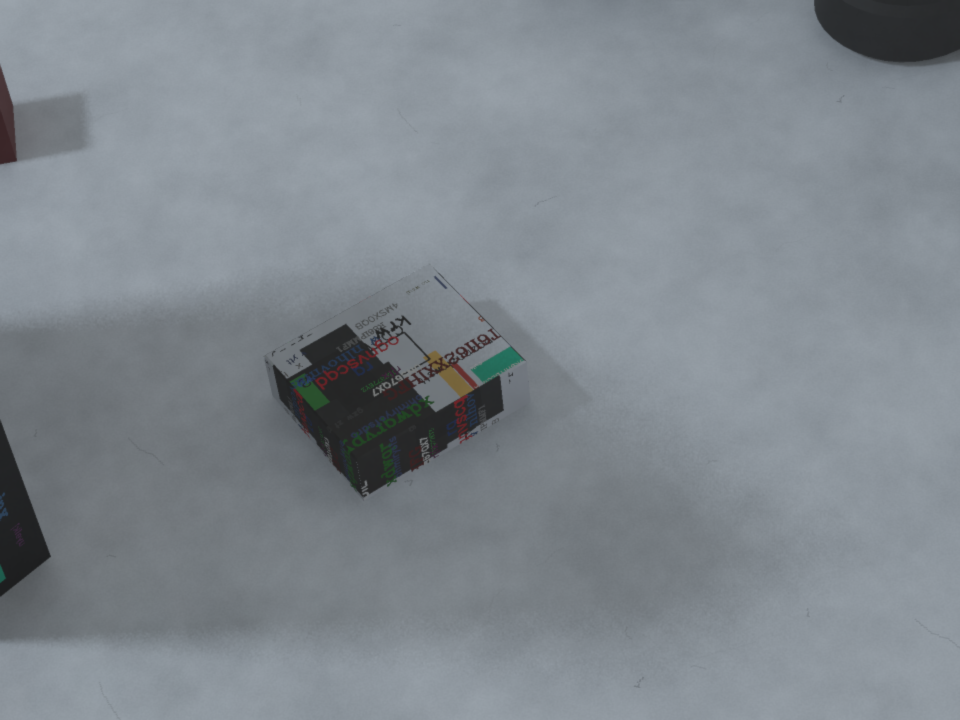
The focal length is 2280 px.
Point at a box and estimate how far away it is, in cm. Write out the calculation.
Pixel: (397, 380)
Edge pixels: (305, 433), (489, 324)
Apparent size = √((489 - 305)² + (433 - 324)²) = 214 px
True size ≈ 9.0 cm
Depth = focal length · true size / apparent size = 2280 · 9.0 / 214 = 95.9 cm
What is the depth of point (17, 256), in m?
1.05
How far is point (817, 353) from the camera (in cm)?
97.3
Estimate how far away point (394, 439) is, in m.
0.92
